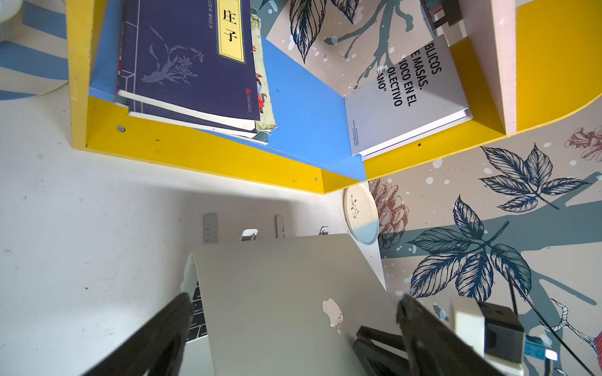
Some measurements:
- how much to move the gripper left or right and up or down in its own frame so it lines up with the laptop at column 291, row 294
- Left: 0.6 centimetres / down: 13.1 centimetres
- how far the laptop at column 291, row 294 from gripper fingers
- Approximately 16.7 centimetres
